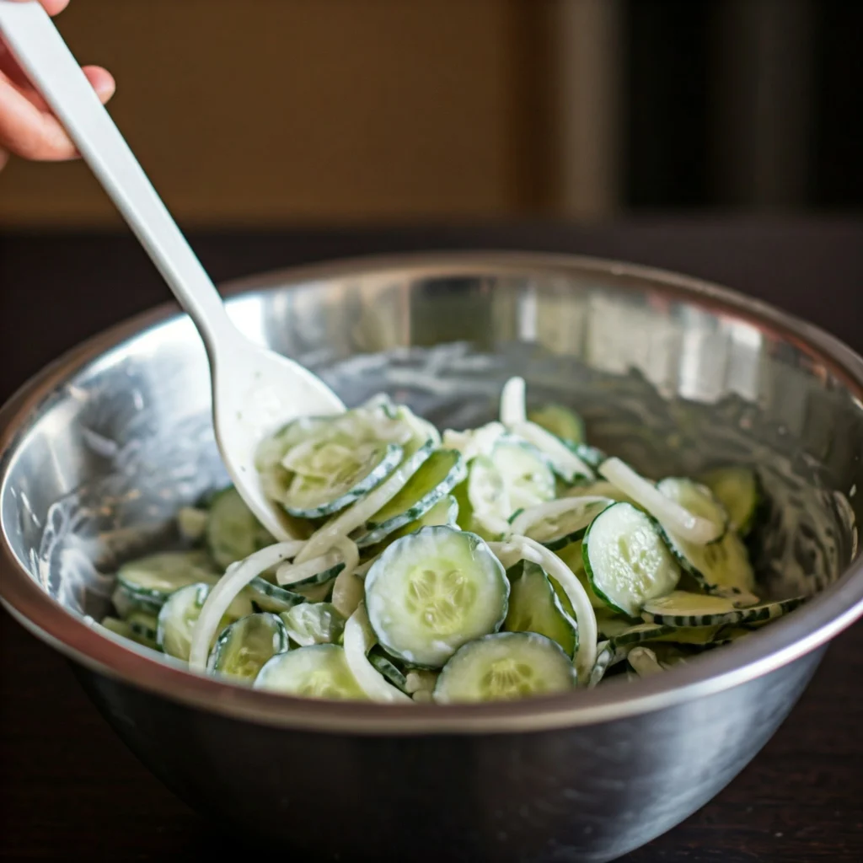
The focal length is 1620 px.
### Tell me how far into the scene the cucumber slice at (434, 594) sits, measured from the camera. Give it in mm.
487 mm

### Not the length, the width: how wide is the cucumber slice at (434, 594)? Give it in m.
0.043 m

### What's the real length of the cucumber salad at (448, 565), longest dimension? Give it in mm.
221 mm

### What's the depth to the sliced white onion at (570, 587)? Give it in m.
0.491 m

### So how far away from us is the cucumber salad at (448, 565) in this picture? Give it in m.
0.489 m

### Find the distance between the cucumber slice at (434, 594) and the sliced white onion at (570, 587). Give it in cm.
4.1 cm

